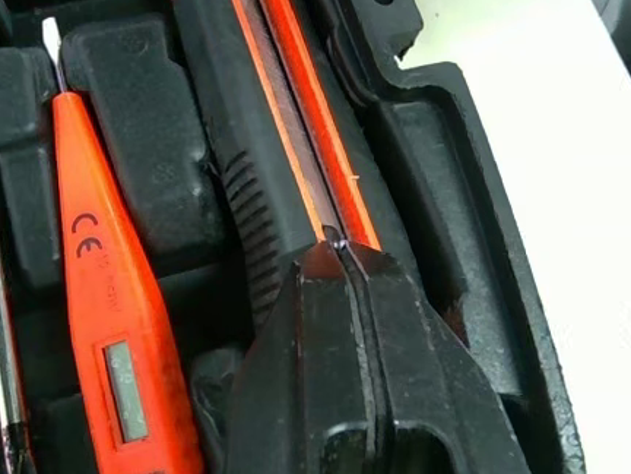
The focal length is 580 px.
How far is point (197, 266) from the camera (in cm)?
11.7
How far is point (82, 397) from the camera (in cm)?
10.7
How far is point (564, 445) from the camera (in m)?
0.10
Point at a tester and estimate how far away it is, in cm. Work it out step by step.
Pixel: (110, 363)
Endpoints: (69, 301), (156, 283)
Size in pixels = sqrt((156 - 69)^2 + (301 - 283)^2) = 89 px
Physical size: about 1.6 cm
Depth = focal length * physical size / size in pixels = 580 * 1.6 / 89 = 10.4 cm
